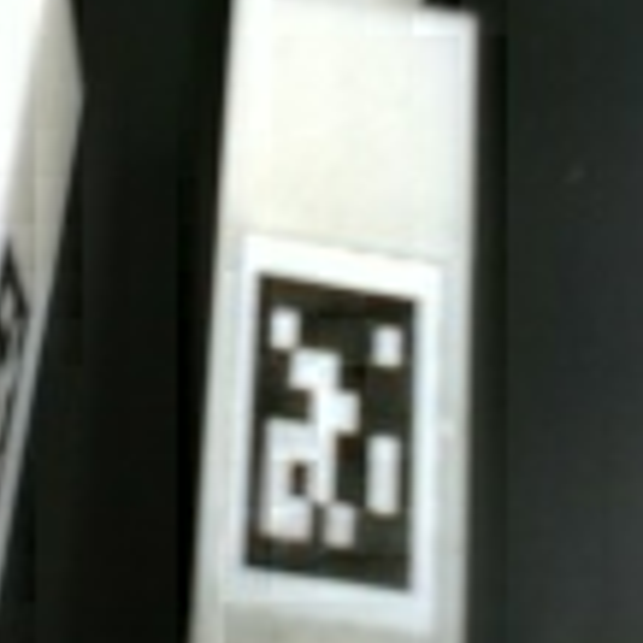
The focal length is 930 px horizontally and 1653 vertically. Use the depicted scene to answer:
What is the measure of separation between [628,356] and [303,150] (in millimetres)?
63

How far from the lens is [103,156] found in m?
0.140

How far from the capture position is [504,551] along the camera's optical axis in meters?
0.139

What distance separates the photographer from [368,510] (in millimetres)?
106

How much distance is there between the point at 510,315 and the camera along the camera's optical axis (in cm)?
14.5

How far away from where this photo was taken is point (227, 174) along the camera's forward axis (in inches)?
4.36

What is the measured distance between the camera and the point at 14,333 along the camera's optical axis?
0.389ft

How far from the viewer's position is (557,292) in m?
0.147

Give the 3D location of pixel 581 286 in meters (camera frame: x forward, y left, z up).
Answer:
(0.148, -0.041, 0.003)

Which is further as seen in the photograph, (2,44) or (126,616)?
(126,616)

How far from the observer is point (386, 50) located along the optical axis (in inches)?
4.55

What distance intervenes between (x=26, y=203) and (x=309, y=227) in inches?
1.41

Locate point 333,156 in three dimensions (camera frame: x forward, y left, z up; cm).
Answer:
(11.2, -0.1, 1.1)

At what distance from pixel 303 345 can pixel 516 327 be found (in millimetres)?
49

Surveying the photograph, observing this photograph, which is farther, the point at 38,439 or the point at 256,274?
the point at 38,439

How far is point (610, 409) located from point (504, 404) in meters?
0.017

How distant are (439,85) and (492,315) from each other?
35mm

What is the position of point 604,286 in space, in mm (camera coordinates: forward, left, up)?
(149, -44, 3)

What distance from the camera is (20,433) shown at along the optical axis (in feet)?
0.420

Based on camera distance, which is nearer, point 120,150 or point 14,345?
point 14,345

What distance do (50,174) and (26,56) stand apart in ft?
0.061
